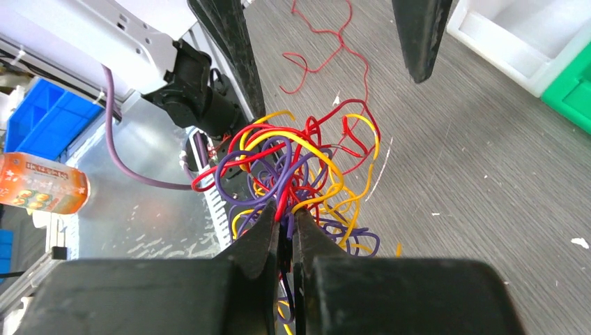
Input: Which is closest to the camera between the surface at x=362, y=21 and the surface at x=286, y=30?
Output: the surface at x=362, y=21
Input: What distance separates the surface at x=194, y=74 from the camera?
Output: 38.0 cm
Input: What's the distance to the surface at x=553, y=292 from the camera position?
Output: 23.7 cm
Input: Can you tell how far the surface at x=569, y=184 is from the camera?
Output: 25.2 cm
